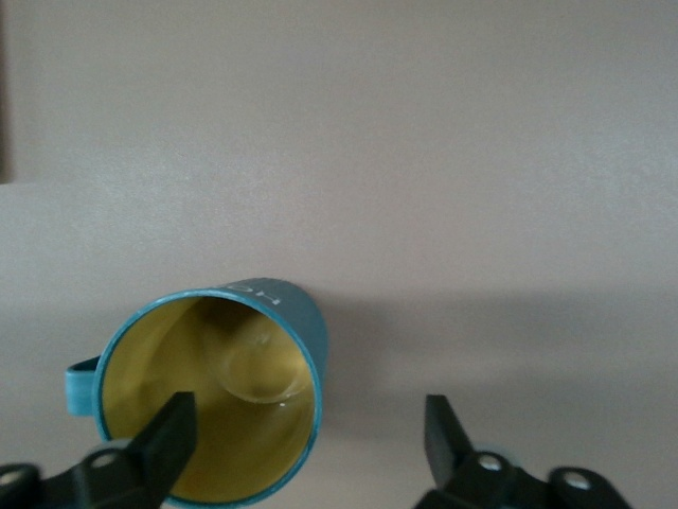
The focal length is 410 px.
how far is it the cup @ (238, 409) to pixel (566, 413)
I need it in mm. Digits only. 190
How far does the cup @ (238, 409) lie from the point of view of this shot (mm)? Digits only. 230
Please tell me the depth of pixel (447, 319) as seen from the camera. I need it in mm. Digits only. 239
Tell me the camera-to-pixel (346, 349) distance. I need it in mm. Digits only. 241
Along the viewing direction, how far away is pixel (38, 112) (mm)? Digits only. 243
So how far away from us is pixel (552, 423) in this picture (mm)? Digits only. 239
